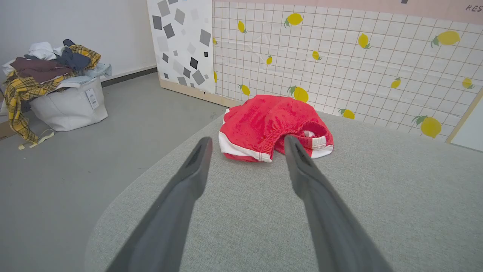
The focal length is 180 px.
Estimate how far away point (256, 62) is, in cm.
102.6
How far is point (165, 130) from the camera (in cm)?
105.2
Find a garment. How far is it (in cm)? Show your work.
Position in the image: (272, 124)
Endpoints: (220, 128), (328, 128)
Span in the image = 328 - 220 = 108 px
True span ≈ 19.0 cm
Depth = focal length · true span / span in the image = 180 · 19.0 / 108 = 31.7 cm
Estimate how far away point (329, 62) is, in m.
0.860
